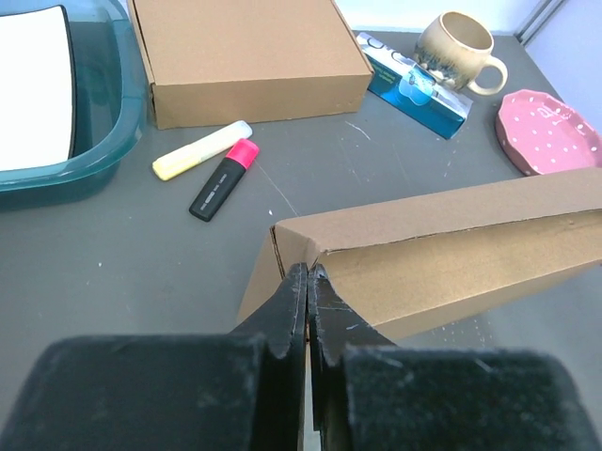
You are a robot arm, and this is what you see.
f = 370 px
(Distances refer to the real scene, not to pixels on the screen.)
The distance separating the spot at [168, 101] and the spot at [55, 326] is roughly twenty-three centimetres.
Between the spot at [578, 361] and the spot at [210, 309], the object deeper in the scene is the spot at [578, 361].
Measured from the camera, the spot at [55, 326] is thirty centimetres away.
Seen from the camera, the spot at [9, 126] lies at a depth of thirty-one centimetres.
